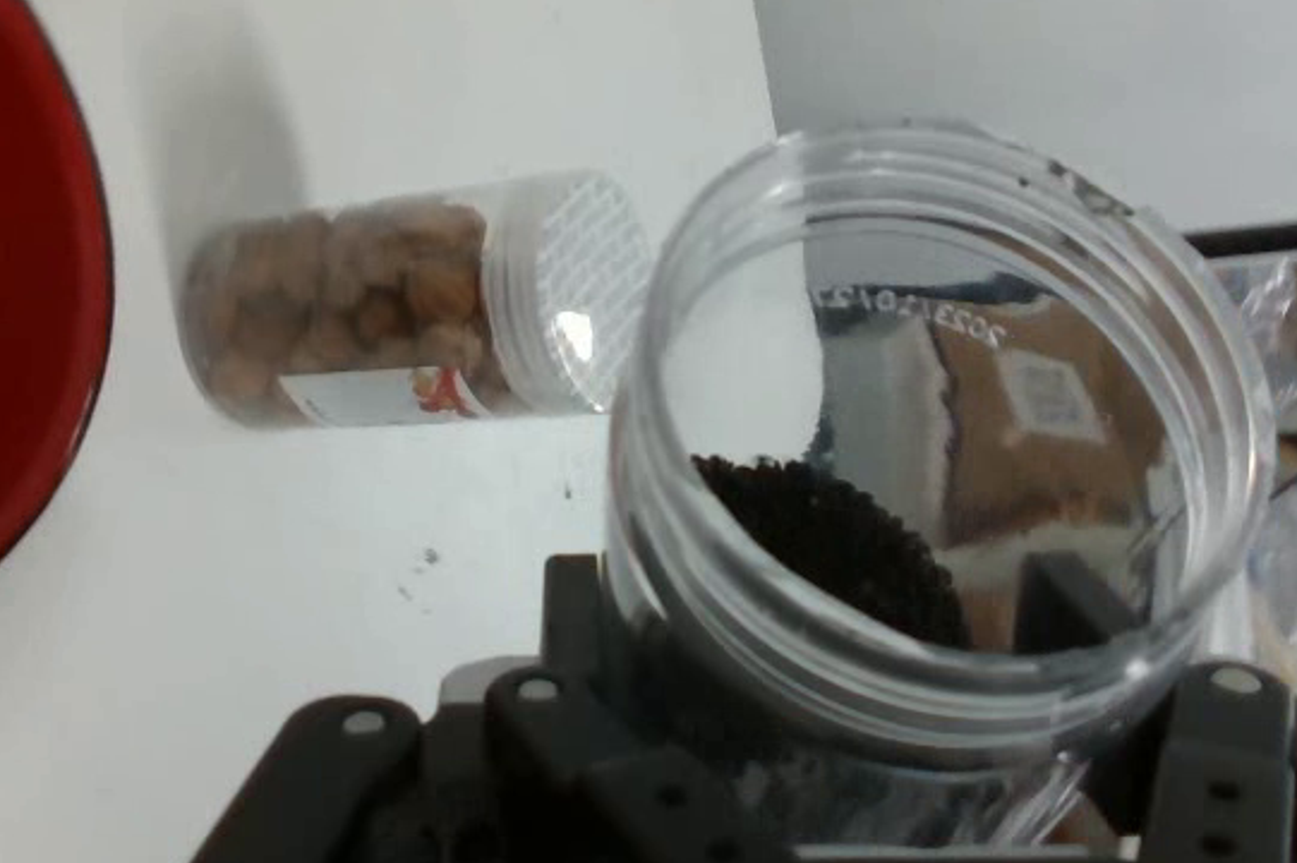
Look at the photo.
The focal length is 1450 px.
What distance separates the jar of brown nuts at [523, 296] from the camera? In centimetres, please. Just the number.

35.6

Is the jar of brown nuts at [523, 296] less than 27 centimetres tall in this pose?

yes

